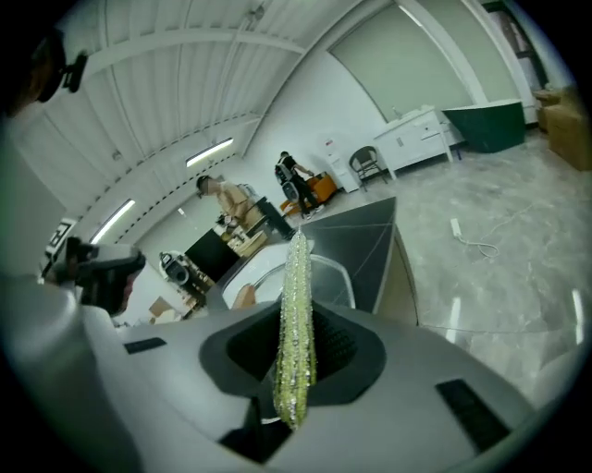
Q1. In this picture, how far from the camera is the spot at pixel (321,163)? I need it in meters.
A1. 3.168 meters.

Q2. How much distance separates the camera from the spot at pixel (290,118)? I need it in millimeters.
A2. 2735 millimeters.

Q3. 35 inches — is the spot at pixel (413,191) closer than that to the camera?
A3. No.

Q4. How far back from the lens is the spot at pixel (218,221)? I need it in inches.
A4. 64.4 inches.

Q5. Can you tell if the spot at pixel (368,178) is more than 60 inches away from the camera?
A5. Yes.

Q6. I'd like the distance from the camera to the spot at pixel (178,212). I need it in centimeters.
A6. 349.1 centimeters.

